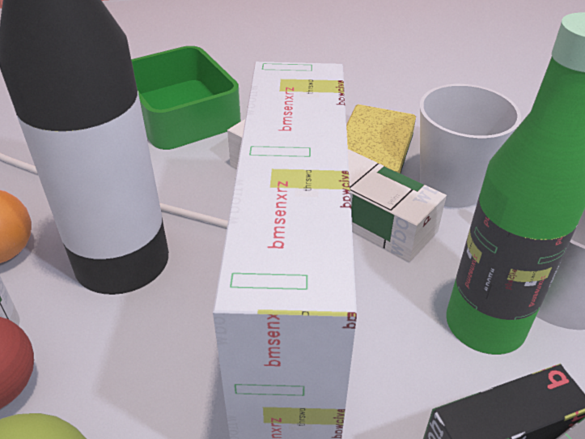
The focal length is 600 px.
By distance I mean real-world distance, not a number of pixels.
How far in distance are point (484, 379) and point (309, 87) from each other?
0.756 feet

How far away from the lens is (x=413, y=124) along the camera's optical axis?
59.4 centimetres

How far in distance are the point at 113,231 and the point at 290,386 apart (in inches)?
7.74

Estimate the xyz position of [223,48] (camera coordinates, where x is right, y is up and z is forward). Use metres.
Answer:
(-0.088, 0.218, 0.762)

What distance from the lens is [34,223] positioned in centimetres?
52.0

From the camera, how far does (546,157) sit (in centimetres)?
31.8

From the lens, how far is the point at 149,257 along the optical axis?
455 mm

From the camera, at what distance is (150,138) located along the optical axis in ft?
1.972

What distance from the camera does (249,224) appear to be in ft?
0.940

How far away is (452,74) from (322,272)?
526 millimetres

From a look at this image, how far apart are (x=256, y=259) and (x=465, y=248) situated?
18.3 centimetres

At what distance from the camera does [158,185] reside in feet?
1.832

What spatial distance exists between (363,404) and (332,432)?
8.5 centimetres

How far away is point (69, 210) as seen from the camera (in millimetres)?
404

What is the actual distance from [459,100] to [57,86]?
34.8 centimetres

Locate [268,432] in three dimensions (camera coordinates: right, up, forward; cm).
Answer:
(-1.3, -11.2, 31.5)

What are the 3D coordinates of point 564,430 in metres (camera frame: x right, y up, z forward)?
(0.144, -0.112, 0.312)

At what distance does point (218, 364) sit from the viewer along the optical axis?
415mm
